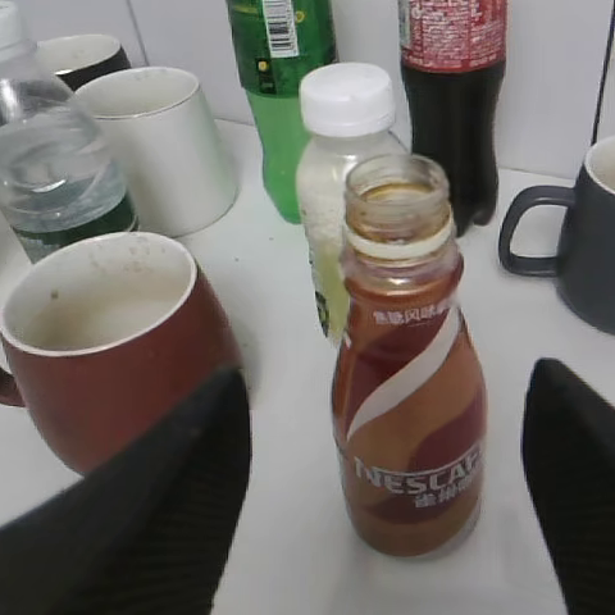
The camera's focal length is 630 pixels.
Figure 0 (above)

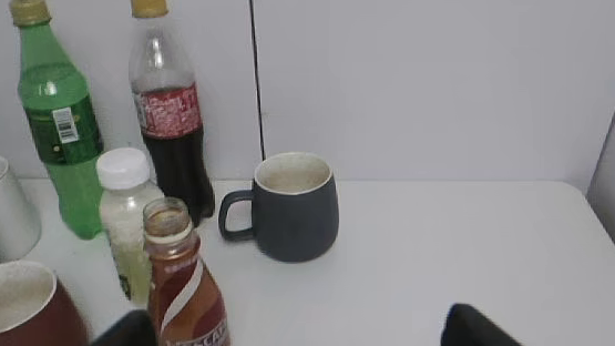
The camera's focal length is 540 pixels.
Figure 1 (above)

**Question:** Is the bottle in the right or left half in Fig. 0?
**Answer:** right

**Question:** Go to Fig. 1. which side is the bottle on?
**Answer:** left

